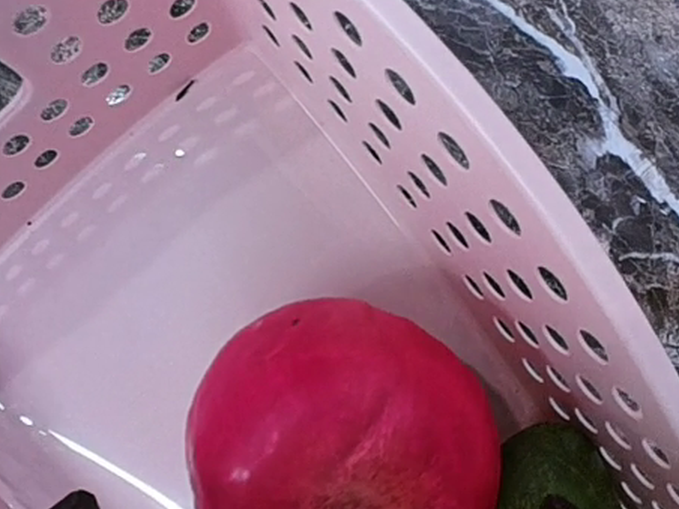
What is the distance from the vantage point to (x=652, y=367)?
0.075m

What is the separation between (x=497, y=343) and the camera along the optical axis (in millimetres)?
149

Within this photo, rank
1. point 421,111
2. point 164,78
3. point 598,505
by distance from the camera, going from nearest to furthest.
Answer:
point 421,111 < point 598,505 < point 164,78

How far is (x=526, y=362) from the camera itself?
13.8 centimetres

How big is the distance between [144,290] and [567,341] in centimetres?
12.1

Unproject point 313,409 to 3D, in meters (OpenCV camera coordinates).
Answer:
(-0.005, 0.028, 0.089)

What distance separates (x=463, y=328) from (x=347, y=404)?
7.4 cm

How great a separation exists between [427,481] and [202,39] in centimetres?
13.0

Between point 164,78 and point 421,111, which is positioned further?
point 164,78

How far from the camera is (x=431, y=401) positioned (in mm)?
92

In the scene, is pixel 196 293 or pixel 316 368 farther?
pixel 196 293

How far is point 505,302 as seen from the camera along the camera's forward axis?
0.118 meters

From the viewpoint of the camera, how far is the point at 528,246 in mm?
88

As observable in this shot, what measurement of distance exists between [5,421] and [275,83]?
151mm

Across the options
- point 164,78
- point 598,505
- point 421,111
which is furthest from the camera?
point 164,78

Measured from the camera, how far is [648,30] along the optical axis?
0.162 m

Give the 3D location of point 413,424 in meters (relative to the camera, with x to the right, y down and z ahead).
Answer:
(0.014, 0.031, 0.089)

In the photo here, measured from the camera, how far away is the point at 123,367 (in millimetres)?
152

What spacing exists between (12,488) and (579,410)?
0.627 feet

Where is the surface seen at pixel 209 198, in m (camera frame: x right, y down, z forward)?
(-0.040, -0.017, 0.154)

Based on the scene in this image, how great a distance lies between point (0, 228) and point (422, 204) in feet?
0.435

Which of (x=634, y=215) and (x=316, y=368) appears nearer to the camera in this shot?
(x=316, y=368)

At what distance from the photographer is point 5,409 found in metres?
0.151
